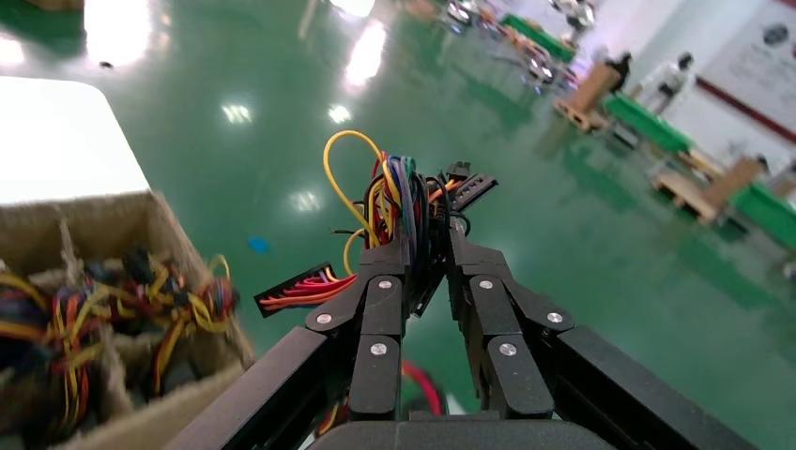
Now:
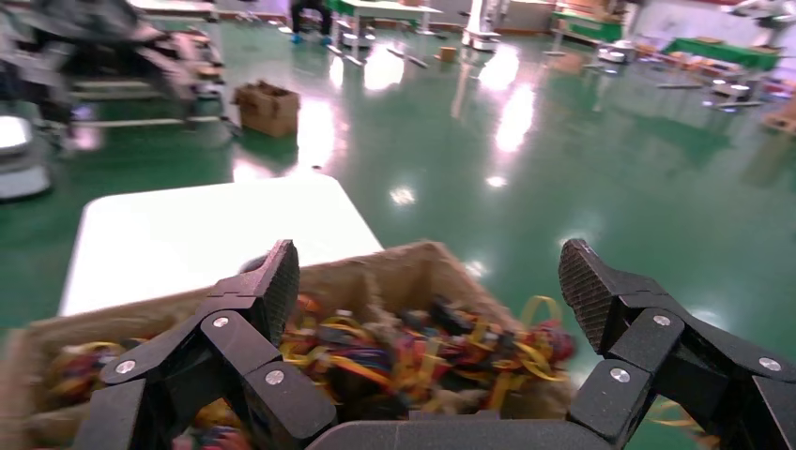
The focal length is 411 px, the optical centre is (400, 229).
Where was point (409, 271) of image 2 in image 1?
[123, 218]
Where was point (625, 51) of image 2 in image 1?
[470, 13]
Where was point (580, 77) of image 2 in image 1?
[430, 27]
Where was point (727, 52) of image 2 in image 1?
[542, 38]
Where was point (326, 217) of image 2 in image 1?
[81, 136]
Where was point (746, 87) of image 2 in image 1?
[550, 73]
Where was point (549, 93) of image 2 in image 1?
[399, 36]
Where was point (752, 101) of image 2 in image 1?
[553, 86]
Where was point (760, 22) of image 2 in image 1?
[569, 19]
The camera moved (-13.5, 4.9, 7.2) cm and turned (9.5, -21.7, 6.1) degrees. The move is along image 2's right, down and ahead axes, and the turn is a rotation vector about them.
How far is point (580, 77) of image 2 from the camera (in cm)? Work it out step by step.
Same point in image 1: (430, 27)
Lens distortion: small
With the camera's turn undone = (430, 27) rotated by (-9.5, 21.7, -6.1) degrees = (571, 82)
Shift in x = 571 − 580 = -9 px, too small to triangulate
Depth by eye ≈ 605.9 cm
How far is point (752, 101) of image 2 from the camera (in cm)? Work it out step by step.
Same point in image 1: (553, 86)
Lens distortion: small
With the camera's turn undone = (553, 86) rotated by (-9.5, 21.7, -6.1) degrees = (738, 107)
Shift in x = 738 − 752 = -14 px
Pixels from centre = 738 − 400 = 338 px
Depth = (focal length × move right − pixels from centre × move ahead) ÷ shift = (411 × (-13.5) − 338 × 7.2) ÷ (-14) = (-5548.5 − 2433.6) ÷ (-14) = -7982.1 ÷ (-14) = 570.1 cm
